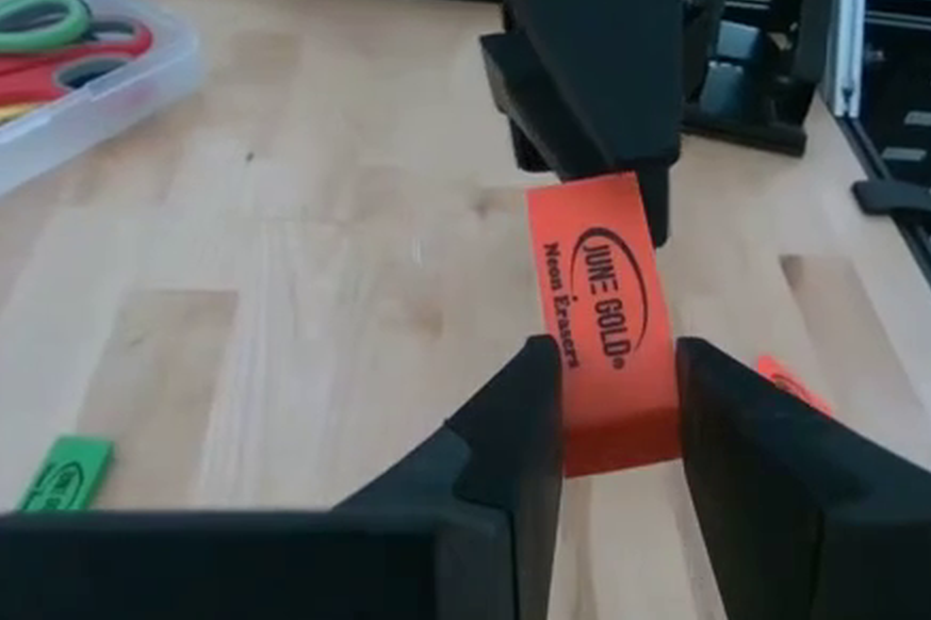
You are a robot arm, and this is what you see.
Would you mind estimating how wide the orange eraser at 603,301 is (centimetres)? 1.9 centimetres
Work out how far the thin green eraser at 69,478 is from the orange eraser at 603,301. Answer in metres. 0.239 metres
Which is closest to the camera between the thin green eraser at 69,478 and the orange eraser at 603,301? the orange eraser
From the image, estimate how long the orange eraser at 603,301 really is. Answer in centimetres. 4.8 centimetres
